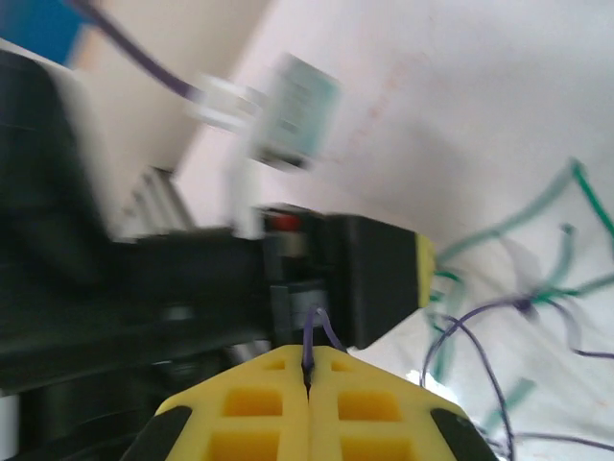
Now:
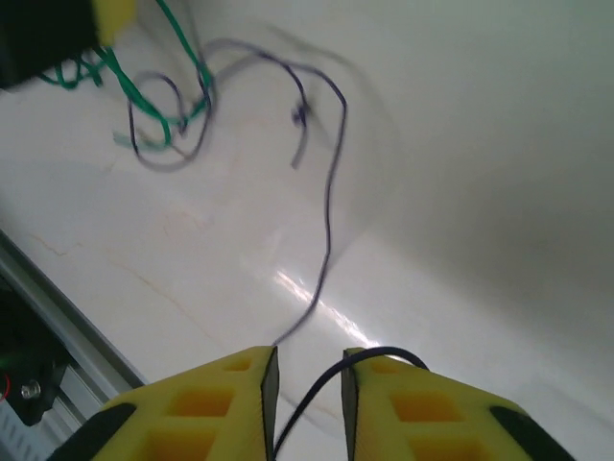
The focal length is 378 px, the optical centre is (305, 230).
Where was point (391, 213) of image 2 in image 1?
out of view
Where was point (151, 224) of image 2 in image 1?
hidden
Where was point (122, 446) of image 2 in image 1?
on the gripper
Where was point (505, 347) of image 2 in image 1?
out of view
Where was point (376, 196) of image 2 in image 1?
out of view
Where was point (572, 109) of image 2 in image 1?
out of view
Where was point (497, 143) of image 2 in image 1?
out of view
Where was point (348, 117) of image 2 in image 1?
out of view
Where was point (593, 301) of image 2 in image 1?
out of view
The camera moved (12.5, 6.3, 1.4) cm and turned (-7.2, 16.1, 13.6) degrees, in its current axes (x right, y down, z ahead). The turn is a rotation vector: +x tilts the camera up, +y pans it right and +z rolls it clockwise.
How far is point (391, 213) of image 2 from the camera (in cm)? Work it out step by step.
In image 1: out of view, so can't triangulate
Estimated depth: about 15.9 cm
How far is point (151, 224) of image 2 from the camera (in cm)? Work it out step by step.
In image 1: hidden, so can't triangulate
Estimated depth: about 22.0 cm
